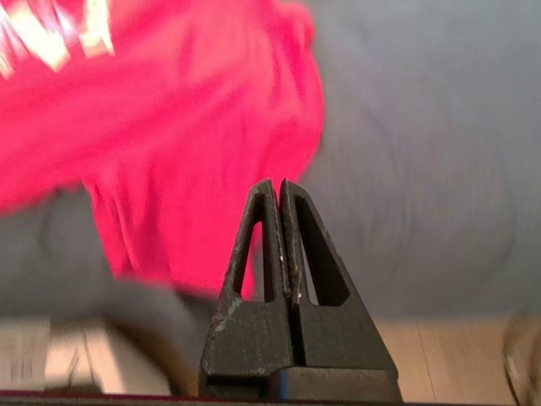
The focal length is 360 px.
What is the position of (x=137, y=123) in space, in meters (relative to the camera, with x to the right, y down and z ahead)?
(-0.089, -0.053, 0.234)

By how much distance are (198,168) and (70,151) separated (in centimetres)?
9.1

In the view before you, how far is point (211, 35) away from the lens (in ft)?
0.859

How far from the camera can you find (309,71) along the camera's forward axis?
22.5cm

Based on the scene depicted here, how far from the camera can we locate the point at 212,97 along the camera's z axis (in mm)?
232

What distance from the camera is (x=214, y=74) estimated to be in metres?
0.242

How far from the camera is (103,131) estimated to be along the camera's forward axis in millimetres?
236

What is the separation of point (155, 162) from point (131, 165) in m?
0.016

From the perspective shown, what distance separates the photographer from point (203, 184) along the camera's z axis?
0.220m

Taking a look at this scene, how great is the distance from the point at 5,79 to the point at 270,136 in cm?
22.8

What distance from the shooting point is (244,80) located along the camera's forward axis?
23.3 cm

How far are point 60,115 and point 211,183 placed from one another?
128mm

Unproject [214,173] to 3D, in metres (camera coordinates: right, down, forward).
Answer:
(-0.035, -0.018, 0.219)

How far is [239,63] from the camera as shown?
242mm
